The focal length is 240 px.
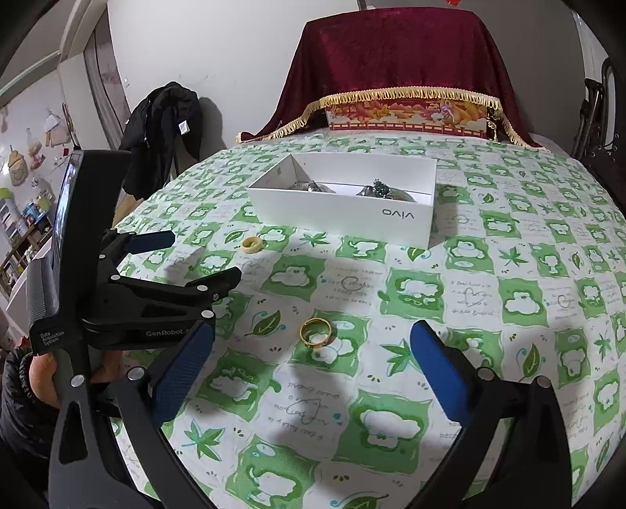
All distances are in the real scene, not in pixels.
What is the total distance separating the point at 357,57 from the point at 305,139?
9.33 inches

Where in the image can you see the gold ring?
(315, 332)

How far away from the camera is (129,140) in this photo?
763 millimetres

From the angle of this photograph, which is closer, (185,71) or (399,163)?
(399,163)

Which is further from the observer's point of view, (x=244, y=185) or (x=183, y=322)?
(x=244, y=185)

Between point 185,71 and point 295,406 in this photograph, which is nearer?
point 295,406

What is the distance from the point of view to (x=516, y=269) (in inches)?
5.70

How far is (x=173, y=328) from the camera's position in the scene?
0.349ft

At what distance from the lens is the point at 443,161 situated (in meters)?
0.304

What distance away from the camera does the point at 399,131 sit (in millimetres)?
476

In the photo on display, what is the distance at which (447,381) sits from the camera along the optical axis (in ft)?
0.214

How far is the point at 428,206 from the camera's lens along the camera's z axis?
0.527ft

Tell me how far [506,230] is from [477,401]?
205mm

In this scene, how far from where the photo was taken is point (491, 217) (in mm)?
195

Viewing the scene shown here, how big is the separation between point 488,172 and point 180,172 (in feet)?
4.000

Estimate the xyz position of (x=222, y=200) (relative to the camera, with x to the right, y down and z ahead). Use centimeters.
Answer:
(-12.9, -8.1, 32.9)

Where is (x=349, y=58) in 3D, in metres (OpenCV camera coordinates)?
(0.087, -0.441, 0.398)

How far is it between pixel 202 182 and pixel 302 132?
327mm
